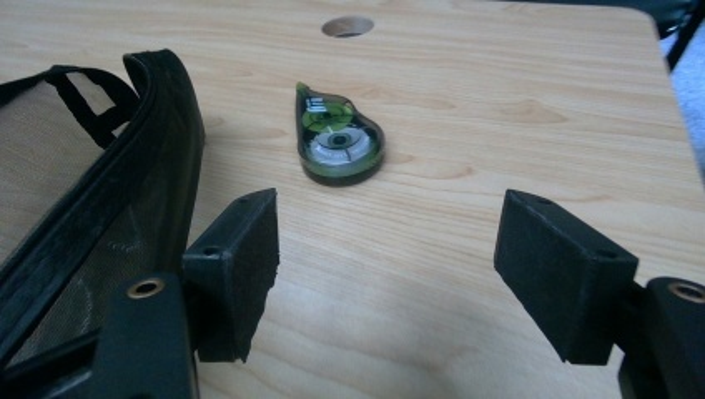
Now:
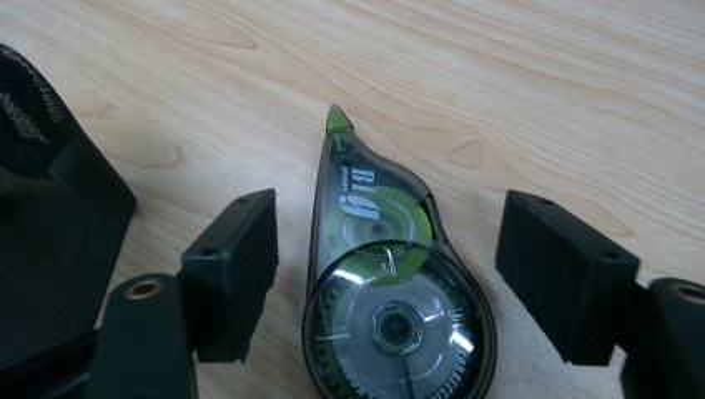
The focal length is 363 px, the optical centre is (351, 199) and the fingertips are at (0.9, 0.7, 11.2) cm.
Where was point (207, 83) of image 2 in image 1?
[229, 93]
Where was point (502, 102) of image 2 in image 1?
[388, 72]
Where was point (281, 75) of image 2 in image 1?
[269, 83]
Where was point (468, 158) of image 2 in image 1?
[371, 95]
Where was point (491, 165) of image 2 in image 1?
[385, 95]
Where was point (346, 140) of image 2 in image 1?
[307, 91]
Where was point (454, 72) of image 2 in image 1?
[360, 65]
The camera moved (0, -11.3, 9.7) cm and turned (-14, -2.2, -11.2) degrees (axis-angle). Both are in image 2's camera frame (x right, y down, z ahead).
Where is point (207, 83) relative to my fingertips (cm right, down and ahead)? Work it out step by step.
In image 1: (229, 93)
Lens distortion: small
With the camera's turn undone = (229, 93) rotated by (14, 2.2, 11.2) degrees = (265, -34)
Parallax in y = -34 - 83 = -117 px
Pixels from centre = -34 - 199 = -233 px
Depth = (focal length · move down - pixels from centre · move ahead) / parallax = (363 · (-11.3) - (-233) · 9.7) / (-117) = (-4101.9 - (-2260.1)) / (-117) = -1841.8 / (-117) = 15.7 cm
Right of the camera = (x - centre x) · depth / focal length = (207 - 351) · 15.7 / 363 = -6.2 cm
Down from the camera = (y - centre y) · depth / focal length = (83 - 199) · 15.7 / 363 = -5.0 cm
From the fingertips = (right, down, depth) - fingertips = (-6.2, -5.0, 15.7) - (0.9, 0.7, 11.2) = (-7.1, -5.7, 4.5) cm
Is that point where the fingertips would close? no
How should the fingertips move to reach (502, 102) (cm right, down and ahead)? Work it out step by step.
In image 1: (388, 72)
Lens distortion: small
With the camera's turn undone = (388, 72) rotated by (14, 2.2, 11.2) degrees = (444, -27)
Parallax in y = -27 - 102 = -129 px
Pixels from centre = -27 - 199 = -226 px
Depth = (focal length · move down - pixels from centre · move ahead) / parallax = (363 · (-11.3) - (-226) · 9.7) / (-129) = (-4101.9 - (-2192.2)) / (-129) = -1909.7 / (-129) = 14.8 cm
Right of the camera = (x - centre x) · depth / focal length = (502 - 351) · 14.8 / 363 = 6.2 cm
Down from the camera = (y - centre y) · depth / focal length = (102 - 199) · 14.8 / 363 = -4.0 cm
From the fingertips = (right, down, depth) - fingertips = (6.2, -4.0, 14.8) - (0.9, 0.7, 11.2) = (5.3, -4.7, 3.6) cm
Is that point where the fingertips would close? no
